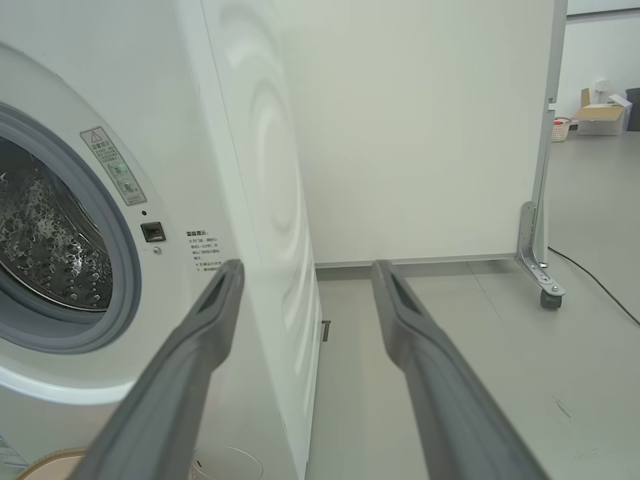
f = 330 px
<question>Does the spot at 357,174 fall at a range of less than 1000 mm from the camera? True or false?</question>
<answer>True.</answer>
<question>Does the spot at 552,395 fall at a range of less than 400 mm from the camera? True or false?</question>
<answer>False.</answer>
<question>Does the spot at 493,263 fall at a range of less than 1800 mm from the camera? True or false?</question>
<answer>True.</answer>
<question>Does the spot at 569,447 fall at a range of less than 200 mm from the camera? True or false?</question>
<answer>False.</answer>
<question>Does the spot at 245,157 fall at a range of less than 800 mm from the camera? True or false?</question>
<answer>True.</answer>
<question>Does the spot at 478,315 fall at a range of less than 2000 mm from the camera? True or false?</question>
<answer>True.</answer>
